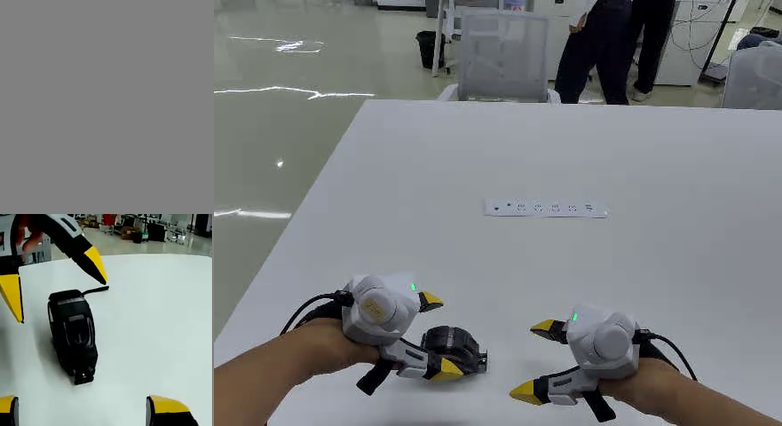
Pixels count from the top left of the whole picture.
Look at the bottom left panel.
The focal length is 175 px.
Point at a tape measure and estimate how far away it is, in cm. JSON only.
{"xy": [73, 330], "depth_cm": 18.2}
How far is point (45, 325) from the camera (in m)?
0.29
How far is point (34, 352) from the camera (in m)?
0.24
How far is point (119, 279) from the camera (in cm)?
44.2
